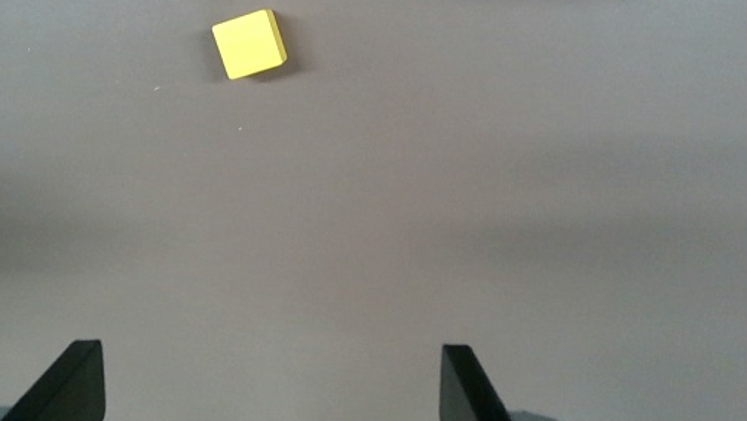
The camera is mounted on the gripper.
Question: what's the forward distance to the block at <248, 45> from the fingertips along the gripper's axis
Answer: 34.9 cm along the approach axis.

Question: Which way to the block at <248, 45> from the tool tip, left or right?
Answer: My answer: left.

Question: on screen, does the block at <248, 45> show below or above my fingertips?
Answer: In the picture, the block at <248, 45> is above the fingertips.

